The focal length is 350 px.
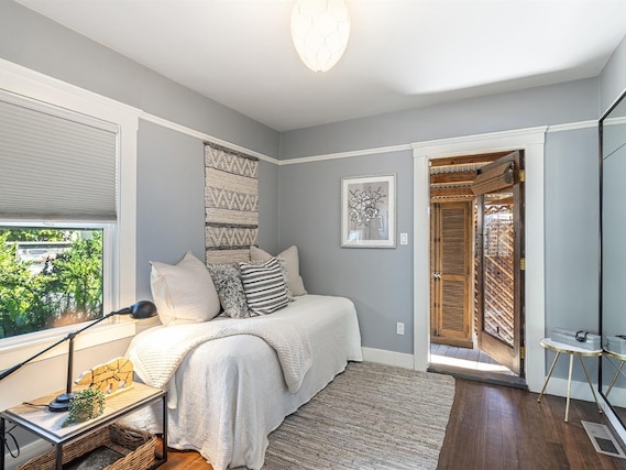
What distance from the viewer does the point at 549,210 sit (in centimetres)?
279

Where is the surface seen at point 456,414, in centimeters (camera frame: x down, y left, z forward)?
(129, -103, 247)

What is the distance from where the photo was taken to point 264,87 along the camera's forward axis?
9.38ft

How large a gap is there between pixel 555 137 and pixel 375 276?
1.93m

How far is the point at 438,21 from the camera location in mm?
1984

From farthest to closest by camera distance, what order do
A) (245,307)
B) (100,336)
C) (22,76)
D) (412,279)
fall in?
(412,279) → (245,307) → (100,336) → (22,76)

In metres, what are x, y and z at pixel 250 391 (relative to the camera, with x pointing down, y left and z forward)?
(0.86, 0.35, 1.91)

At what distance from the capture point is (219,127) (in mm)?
3173

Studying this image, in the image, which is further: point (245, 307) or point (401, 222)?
point (401, 222)

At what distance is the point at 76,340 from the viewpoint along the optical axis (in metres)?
2.07

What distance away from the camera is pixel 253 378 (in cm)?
196

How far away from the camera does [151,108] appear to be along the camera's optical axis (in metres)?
2.54

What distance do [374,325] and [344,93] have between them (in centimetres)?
222

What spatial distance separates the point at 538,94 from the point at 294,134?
92.9 inches

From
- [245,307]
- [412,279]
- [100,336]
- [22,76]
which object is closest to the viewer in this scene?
[22,76]

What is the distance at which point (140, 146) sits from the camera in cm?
246

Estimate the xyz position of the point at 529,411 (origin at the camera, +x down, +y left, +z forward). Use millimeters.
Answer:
(1285, -1582, 2509)

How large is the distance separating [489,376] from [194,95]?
353 centimetres

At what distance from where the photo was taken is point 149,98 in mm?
2529

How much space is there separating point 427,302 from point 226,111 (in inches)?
103

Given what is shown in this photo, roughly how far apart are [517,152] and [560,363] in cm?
176

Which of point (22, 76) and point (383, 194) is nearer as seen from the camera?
point (22, 76)

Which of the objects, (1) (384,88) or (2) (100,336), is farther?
(1) (384,88)
